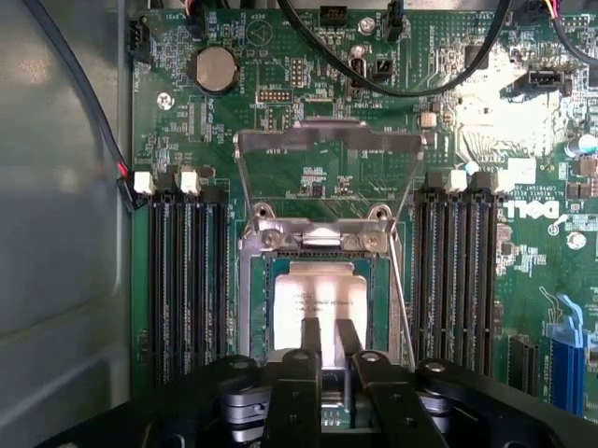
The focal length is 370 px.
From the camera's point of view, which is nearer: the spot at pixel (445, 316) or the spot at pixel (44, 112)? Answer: The spot at pixel (44, 112).
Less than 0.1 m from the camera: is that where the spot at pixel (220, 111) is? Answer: No.
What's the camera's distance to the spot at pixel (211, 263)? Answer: 0.174 m.
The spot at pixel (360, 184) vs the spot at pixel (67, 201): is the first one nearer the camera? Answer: No.
